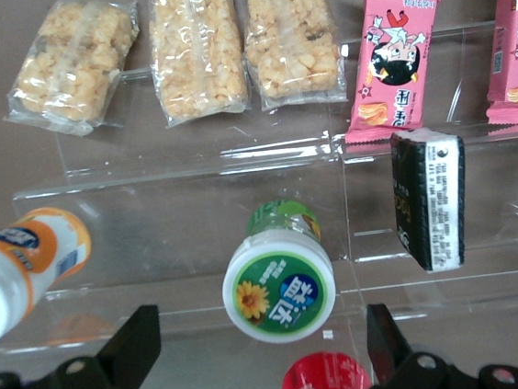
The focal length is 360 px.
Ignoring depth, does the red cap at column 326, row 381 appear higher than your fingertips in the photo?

No.

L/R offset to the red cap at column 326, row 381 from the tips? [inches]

Close to 1.1 inches to the right.

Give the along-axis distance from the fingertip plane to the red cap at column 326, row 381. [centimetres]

About 1.8 centimetres along the axis.

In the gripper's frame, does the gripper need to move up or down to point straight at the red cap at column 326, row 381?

You'd move down.

